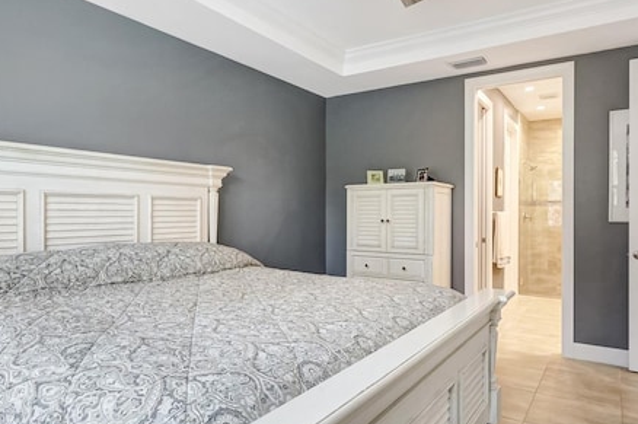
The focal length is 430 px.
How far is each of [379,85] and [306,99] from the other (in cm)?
74

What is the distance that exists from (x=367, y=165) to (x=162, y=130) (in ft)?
6.65

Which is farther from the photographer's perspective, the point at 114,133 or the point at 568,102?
the point at 568,102

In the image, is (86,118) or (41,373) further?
(86,118)

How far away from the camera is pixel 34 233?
2261 mm

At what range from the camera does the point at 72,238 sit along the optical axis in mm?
2424

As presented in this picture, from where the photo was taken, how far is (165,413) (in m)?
0.77

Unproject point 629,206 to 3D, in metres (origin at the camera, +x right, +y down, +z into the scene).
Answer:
(2.21, -0.04, 2.91)

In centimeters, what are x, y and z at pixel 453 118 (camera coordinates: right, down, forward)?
(122, -84, 380)

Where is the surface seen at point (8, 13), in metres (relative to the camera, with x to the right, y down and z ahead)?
(-1.61, -1.03, 2.31)

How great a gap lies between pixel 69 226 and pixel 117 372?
179 cm

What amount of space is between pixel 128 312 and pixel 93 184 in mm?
1356

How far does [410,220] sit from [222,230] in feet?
5.13

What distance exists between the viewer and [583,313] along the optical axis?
125 inches

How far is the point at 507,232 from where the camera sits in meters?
5.28

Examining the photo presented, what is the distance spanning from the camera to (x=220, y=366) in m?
0.93

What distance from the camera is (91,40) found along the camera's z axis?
2640mm

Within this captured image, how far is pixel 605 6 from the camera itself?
8.82 feet

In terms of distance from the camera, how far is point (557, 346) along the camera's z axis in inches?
136

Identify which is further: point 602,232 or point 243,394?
point 602,232

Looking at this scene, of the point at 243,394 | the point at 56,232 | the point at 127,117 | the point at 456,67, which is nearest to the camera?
the point at 243,394

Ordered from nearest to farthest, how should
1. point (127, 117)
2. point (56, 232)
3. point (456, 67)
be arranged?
point (56, 232) → point (127, 117) → point (456, 67)

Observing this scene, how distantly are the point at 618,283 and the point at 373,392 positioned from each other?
9.85 ft
